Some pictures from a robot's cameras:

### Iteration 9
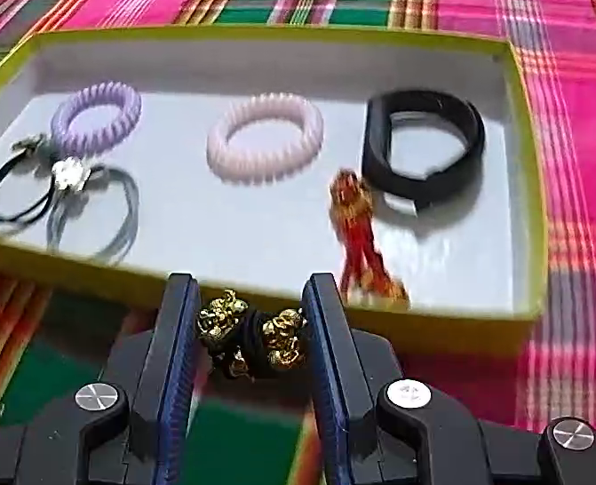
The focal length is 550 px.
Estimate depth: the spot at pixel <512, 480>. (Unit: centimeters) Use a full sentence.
Measured from the camera, the spot at pixel <512, 480> is 7.4 cm away.

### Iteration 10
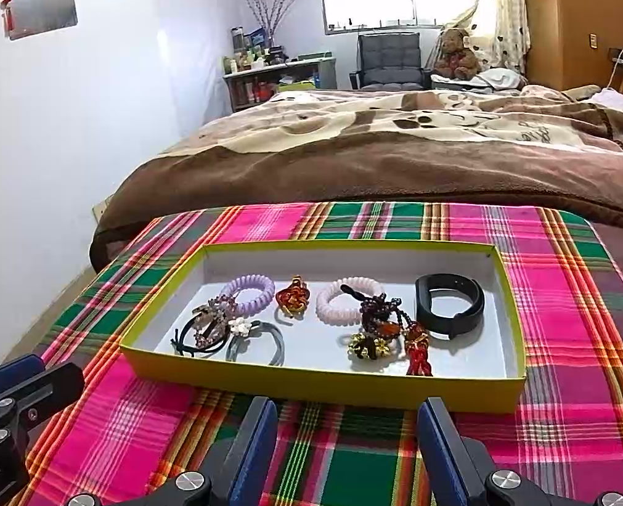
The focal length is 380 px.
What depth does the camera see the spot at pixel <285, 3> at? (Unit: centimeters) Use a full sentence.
The camera sees the spot at pixel <285, 3> at a depth of 260.2 cm.
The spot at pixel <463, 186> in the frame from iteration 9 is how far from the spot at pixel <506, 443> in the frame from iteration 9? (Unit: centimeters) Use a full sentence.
The segment joining the spot at pixel <506, 443> in the frame from iteration 9 and the spot at pixel <463, 186> in the frame from iteration 9 has a length of 15.3 cm.
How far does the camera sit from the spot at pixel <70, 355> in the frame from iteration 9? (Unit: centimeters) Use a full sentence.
The spot at pixel <70, 355> in the frame from iteration 9 is at a depth of 19.7 cm.
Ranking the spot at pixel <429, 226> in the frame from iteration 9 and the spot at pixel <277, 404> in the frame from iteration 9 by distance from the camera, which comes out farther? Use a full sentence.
Checking the spot at pixel <429, 226> in the frame from iteration 9 against the spot at pixel <277, 404> in the frame from iteration 9, the farther from the camera turns out to be the spot at pixel <429, 226> in the frame from iteration 9.
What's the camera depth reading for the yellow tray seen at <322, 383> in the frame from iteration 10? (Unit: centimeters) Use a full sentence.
The z-distance from the camera to the yellow tray seen at <322, 383> in the frame from iteration 10 is 21.2 cm.
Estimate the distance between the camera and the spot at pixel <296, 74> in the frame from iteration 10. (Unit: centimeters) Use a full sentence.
The camera sees the spot at pixel <296, 74> in the frame from iteration 10 at a depth of 265.2 cm.
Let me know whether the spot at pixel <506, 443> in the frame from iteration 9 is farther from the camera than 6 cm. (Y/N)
Y
